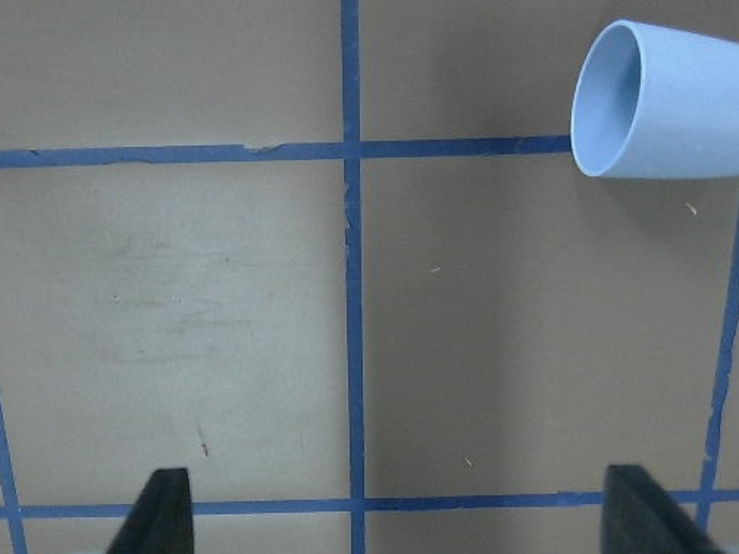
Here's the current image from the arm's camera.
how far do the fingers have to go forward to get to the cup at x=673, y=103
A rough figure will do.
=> About 20 cm.
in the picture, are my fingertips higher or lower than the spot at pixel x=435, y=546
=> Higher.
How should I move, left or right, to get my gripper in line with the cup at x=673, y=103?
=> Right.
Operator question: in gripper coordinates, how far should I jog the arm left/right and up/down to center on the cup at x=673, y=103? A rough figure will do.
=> 14 cm to the right, 10 cm up.
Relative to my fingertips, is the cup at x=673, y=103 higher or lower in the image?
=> Higher.
